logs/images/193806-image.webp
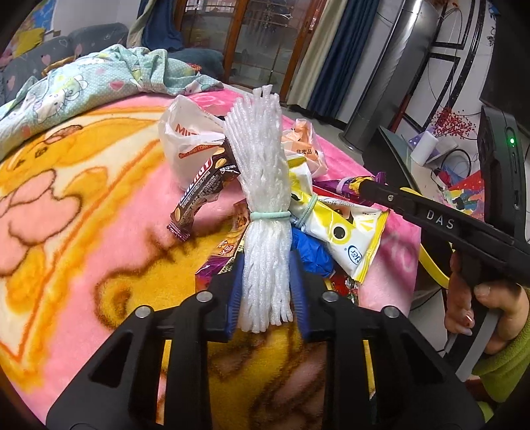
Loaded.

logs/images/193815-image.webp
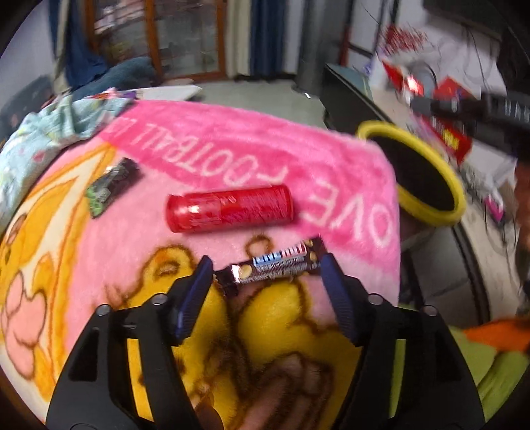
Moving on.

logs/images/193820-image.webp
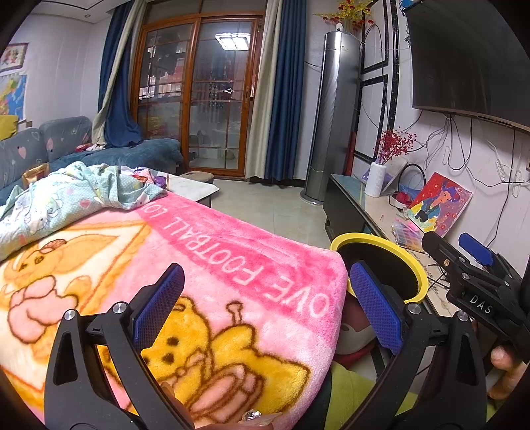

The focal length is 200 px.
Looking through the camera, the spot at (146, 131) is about 231.3 cm away.
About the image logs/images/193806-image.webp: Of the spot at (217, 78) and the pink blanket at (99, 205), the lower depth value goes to the pink blanket at (99, 205).
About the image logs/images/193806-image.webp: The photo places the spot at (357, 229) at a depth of 14.1 cm.
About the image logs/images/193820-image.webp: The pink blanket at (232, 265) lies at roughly 31.6 cm from the camera.
